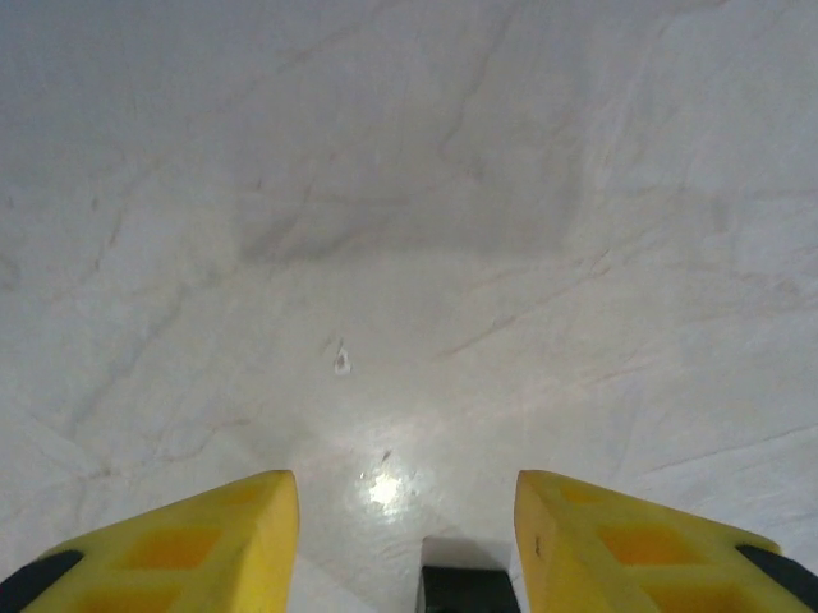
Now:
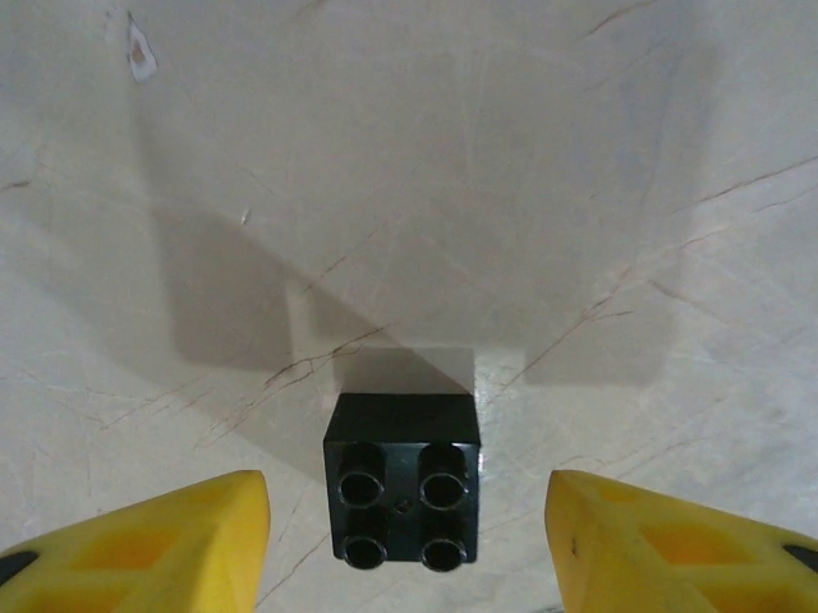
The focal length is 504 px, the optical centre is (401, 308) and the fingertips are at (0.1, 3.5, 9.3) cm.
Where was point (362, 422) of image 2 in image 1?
[442, 591]
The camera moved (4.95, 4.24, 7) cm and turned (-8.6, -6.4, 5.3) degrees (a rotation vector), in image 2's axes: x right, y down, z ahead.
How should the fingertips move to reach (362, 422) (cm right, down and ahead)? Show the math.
Match in image 1: (442, 591)
Lens distortion: small
Without the rotation = (442, 591) rotated by (8.6, 6.4, -5.3) degrees = (516, 495)
Shift in x = 516 - 362 = 154 px
Pixels from centre = 516 - 401 = 115 px
Depth = (focal length * move right - pixels from centre * move ahead) / shift = (504 * 4.95 - 115 * 7) / 154 = (2494.8 - 805) / 154 = 1689.8 / 154 = 11.0 cm
Right of the camera = (x - centre x) * depth / focal length = (362 - 401) * 11.0 / 504 = -0.9 cm
Down from the camera = (y - centre y) * depth / focal length = (422 - 308) * 11.0 / 504 = 2.5 cm
From the fingertips = (right, down, depth) - fingertips = (-0.9, 2.5, 11.0) - (0.1, 3.5, 9.3) = (-1.0, -1.0, 1.7) cm
Between the fingers? no
